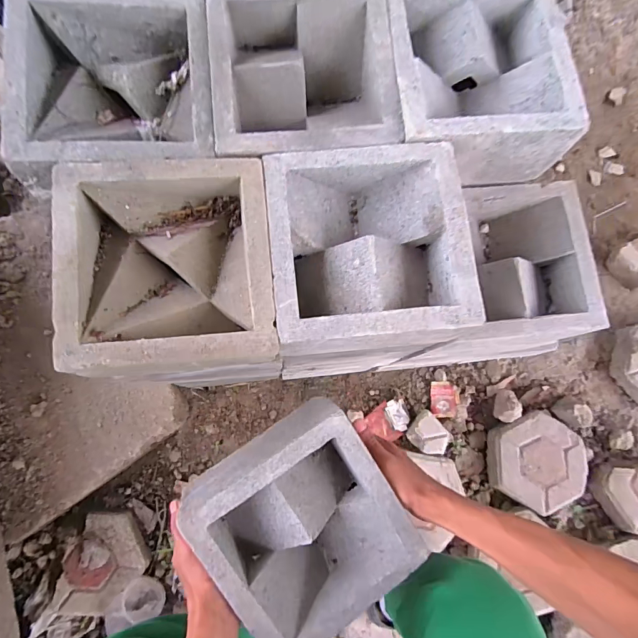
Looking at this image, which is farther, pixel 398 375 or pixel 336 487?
pixel 398 375

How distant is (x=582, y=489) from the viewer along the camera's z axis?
929mm

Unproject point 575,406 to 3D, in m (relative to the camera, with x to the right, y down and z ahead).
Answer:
(0.564, 0.194, 0.943)

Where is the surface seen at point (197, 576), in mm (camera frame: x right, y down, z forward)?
(-120, 254, 397)

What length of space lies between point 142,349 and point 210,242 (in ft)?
0.44

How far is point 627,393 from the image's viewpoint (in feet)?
3.21

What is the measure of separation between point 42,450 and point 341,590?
64.4 cm

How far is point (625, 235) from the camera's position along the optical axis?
42.13 inches

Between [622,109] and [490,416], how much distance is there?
0.88m

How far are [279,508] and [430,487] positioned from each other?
0.16 meters

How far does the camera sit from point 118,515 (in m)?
0.84

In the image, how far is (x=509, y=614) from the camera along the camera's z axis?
1.333 ft

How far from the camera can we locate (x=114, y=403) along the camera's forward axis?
0.81 meters

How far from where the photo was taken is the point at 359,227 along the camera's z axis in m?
0.48

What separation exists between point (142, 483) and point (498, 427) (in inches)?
31.78

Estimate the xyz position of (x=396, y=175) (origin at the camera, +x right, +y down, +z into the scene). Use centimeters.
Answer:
(8.2, -15.5, 45.9)

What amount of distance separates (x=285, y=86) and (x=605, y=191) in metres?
1.02

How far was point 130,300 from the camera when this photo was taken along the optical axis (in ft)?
1.32

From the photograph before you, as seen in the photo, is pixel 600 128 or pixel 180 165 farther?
pixel 600 128

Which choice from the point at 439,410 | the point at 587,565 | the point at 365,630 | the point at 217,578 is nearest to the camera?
the point at 587,565

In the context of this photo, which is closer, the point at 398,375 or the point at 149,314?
the point at 149,314

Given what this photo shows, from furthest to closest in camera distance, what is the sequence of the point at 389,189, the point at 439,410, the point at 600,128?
the point at 600,128
the point at 439,410
the point at 389,189

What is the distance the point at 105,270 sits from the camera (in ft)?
1.35
